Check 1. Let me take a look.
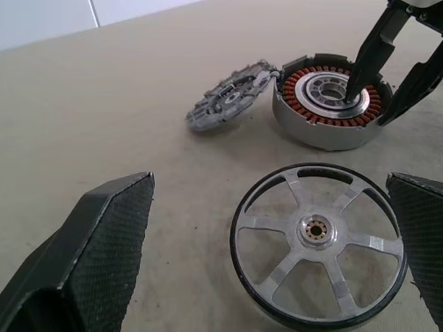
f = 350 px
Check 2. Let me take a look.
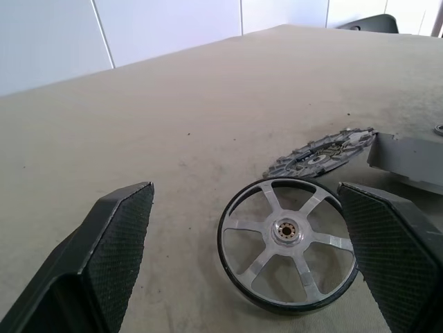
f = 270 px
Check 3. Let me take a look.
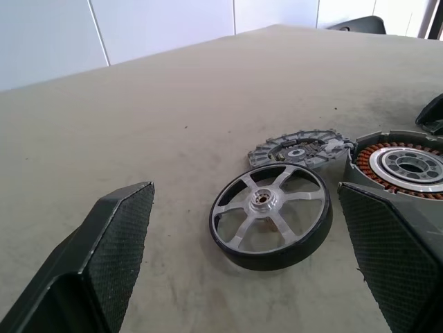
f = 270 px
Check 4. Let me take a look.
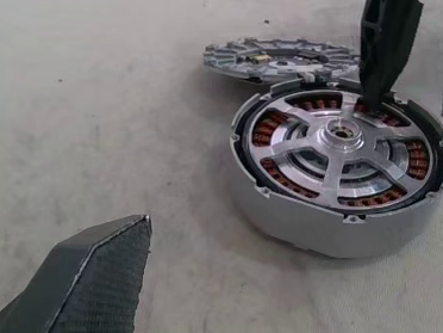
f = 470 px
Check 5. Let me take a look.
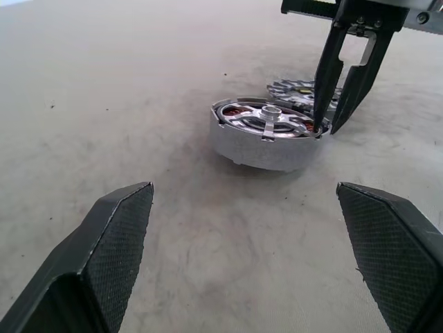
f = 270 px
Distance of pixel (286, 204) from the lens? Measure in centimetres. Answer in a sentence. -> It's 18.2 cm away.
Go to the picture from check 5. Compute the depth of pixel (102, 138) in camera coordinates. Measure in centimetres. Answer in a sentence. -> The depth is 22.5 cm.
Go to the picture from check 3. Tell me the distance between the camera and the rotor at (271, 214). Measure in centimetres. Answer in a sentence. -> The rotor at (271, 214) sits about 17.2 cm away.
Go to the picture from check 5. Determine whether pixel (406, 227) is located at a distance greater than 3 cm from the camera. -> Yes
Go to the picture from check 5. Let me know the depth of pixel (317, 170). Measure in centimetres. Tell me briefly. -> Depth: 20.5 cm.
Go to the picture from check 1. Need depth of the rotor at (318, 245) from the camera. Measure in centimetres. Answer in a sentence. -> It's 17.4 cm away.
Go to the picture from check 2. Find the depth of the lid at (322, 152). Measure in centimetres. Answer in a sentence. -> It's roughly 24.4 cm from the lens.
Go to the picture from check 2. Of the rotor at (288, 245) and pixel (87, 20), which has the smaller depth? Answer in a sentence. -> It's the rotor at (288, 245).
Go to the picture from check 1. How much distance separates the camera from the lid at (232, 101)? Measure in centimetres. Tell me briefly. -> Estimated at 27.7 cm.
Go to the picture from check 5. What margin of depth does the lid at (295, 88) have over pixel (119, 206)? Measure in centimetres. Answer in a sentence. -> Depth difference is 19.8 cm.
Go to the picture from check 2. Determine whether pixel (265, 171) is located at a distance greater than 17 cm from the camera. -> Yes
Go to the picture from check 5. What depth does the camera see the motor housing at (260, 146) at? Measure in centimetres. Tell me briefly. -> 17.7 cm, roughly.
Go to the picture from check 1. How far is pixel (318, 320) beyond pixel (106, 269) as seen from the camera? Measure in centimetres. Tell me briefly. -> Just about 8.1 cm.
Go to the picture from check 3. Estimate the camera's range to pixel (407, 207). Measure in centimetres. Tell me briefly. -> Roughly 7.1 cm.
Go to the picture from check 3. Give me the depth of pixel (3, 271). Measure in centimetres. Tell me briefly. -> Roughly 19.2 cm.
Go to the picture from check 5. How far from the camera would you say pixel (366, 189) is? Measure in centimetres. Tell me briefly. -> About 8.7 cm.
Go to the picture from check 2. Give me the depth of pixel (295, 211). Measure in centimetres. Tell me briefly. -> Roughly 19.0 cm.
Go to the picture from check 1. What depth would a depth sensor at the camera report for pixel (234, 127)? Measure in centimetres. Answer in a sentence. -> It's 30.4 cm away.
